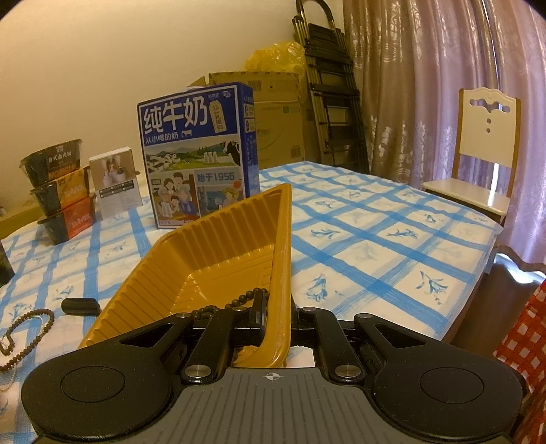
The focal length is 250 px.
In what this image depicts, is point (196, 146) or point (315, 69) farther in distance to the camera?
point (315, 69)

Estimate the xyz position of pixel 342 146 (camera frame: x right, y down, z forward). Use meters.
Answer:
(0.479, -0.618, 1.638)

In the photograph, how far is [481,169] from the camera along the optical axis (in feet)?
3.36

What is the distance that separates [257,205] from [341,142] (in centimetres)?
154.1

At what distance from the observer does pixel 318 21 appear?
53.60 inches

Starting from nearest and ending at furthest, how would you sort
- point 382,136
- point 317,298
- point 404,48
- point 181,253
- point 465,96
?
point 317,298
point 181,253
point 465,96
point 404,48
point 382,136

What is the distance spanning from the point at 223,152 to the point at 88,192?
18.44 inches

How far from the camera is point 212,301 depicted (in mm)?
264

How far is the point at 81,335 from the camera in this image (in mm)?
241

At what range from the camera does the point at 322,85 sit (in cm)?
140.0

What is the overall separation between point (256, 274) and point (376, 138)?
168.9 cm

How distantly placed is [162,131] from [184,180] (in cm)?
11.1

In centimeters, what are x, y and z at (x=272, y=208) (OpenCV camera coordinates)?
(0.0, -3.3, 30.5)

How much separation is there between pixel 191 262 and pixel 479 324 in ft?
3.61

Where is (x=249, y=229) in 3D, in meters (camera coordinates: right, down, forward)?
(-0.029, -0.008, 0.323)

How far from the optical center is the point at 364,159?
1763mm

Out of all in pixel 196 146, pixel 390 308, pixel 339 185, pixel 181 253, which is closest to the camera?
pixel 390 308

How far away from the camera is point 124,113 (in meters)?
1.01

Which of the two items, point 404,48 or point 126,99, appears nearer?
point 126,99

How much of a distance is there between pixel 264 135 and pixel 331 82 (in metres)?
0.97

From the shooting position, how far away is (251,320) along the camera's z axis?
9.4 cm

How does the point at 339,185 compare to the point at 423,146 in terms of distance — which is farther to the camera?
the point at 423,146

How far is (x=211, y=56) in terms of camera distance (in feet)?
3.72
